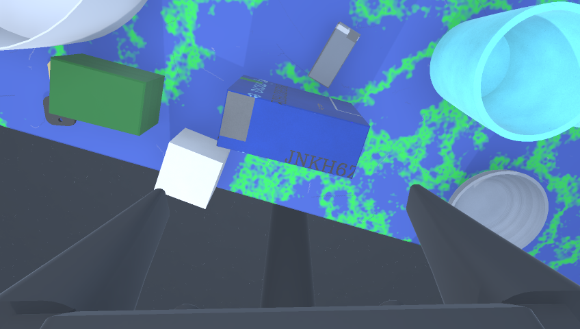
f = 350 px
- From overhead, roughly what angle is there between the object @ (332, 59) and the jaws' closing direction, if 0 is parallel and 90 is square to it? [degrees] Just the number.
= 59
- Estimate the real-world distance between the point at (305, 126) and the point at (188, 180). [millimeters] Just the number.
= 124
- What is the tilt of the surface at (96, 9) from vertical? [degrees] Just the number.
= 0
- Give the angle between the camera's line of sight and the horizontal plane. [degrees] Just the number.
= 69
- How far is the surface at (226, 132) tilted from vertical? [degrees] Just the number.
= 90
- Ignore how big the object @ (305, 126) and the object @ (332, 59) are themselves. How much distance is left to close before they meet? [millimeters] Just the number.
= 9
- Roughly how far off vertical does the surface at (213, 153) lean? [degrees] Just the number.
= 0
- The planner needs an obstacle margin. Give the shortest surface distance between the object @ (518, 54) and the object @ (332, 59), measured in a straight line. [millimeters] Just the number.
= 69
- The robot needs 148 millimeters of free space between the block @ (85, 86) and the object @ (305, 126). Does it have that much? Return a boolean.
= false
